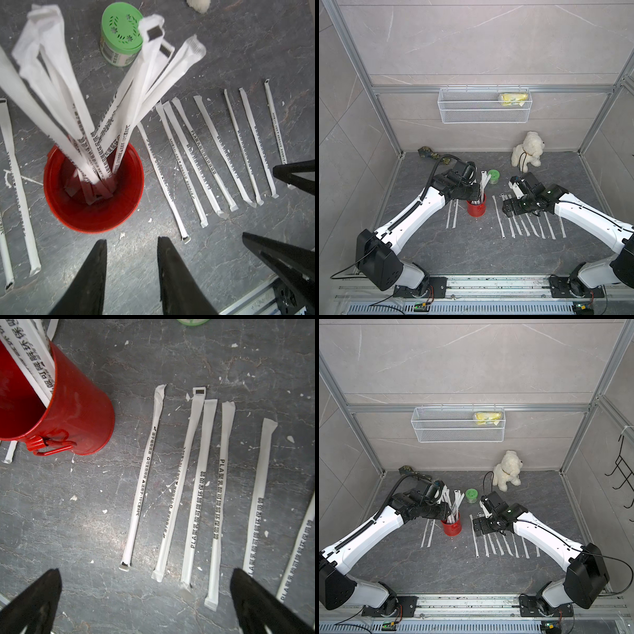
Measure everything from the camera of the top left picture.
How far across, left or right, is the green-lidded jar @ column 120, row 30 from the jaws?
Left by 0.017m.
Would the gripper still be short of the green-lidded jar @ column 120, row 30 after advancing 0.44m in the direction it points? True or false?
False.
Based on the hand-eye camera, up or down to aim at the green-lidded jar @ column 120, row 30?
Up.
